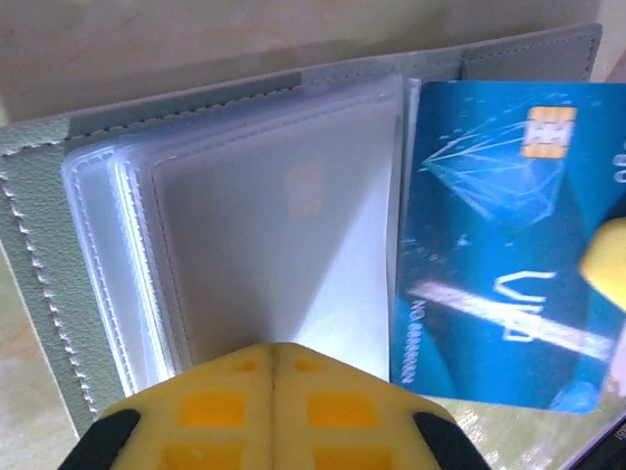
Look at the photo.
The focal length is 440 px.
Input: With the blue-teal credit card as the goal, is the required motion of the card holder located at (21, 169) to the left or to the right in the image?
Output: right
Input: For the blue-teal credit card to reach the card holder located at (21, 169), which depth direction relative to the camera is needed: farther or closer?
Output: closer
